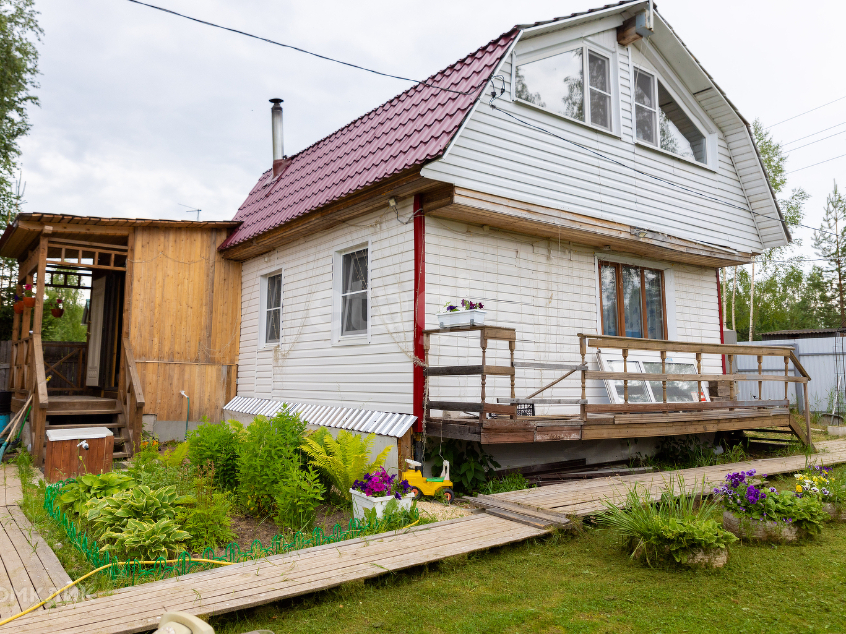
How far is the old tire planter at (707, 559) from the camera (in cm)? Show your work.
Edges: (687, 558), (727, 558)
Real size ≈ 27.5 cm
Apparent size = 727 - 687 = 40 px
Focal length ≈ 600 px
Depth = focal length · real size / apparent size = 600 · 27.5 / 40 = 412.5 cm
